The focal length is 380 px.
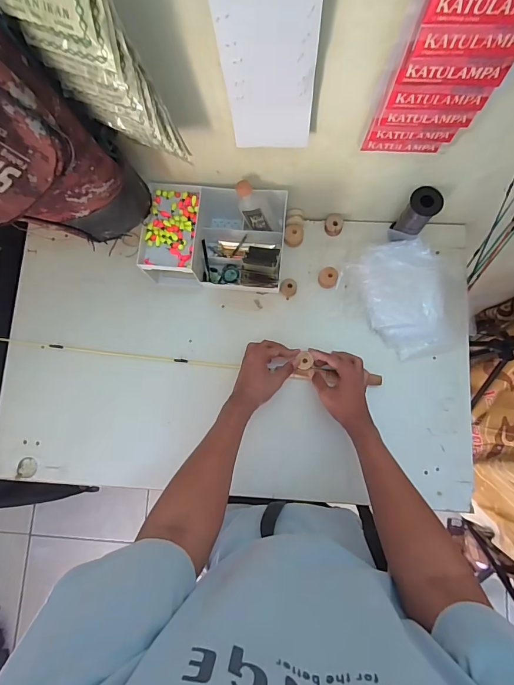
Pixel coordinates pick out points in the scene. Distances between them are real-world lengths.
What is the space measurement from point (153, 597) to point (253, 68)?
48.6cm

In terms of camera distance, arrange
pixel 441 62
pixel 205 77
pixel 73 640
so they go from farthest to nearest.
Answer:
pixel 205 77 → pixel 441 62 → pixel 73 640

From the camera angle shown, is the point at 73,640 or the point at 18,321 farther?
the point at 18,321

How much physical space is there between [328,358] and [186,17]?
18.17 inches

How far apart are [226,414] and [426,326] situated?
36.8cm

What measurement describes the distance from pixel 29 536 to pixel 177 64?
1457 millimetres

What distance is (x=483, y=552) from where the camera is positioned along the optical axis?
1116 mm

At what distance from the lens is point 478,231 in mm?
676

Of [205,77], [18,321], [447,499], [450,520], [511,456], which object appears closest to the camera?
[205,77]

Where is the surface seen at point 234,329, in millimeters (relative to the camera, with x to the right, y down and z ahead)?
(-40, -23, 679)

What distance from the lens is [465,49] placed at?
324mm

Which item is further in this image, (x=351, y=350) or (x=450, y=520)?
(x=450, y=520)

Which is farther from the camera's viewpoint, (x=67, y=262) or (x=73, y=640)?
(x=67, y=262)

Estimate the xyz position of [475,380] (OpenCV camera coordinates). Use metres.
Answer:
(0.637, 0.112, 1.096)

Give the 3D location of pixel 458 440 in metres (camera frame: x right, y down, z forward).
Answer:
(0.335, 0.164, 0.625)

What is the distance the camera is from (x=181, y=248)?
0.610 meters

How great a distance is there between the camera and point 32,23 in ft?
1.006

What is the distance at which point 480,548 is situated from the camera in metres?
1.129

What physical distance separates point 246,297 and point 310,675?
53.1 cm

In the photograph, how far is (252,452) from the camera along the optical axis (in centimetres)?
62.3

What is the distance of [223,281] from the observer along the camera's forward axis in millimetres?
681

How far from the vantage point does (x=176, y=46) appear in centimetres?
38.3

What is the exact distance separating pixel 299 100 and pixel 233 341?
1.252 ft
